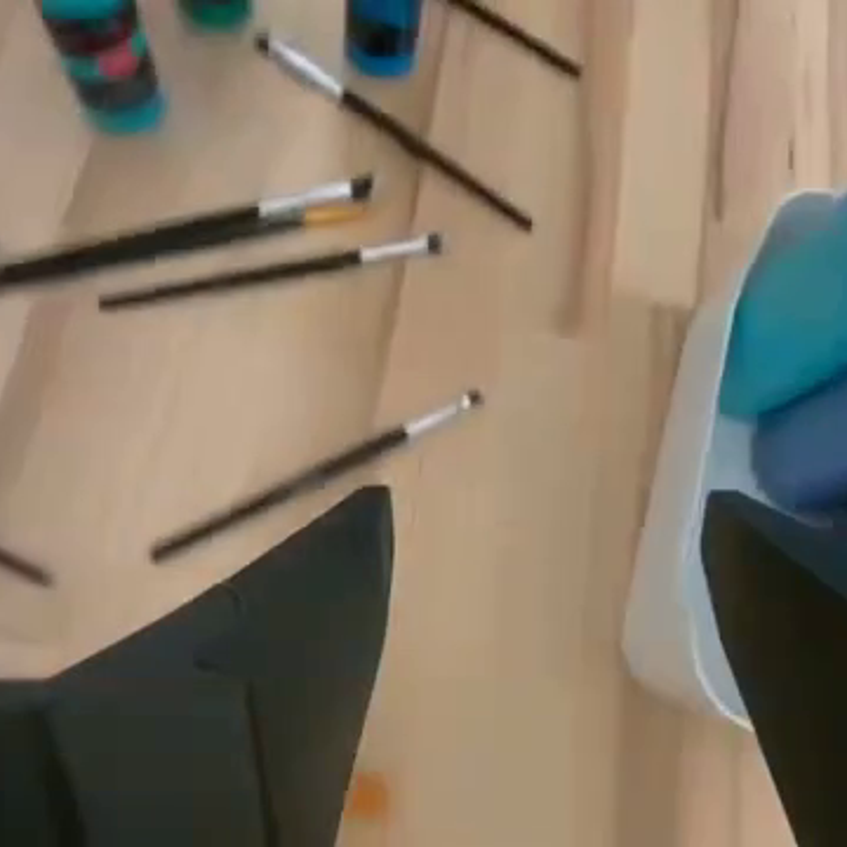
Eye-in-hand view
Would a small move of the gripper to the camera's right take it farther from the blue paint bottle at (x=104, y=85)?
yes
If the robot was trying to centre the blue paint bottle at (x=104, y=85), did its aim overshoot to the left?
no
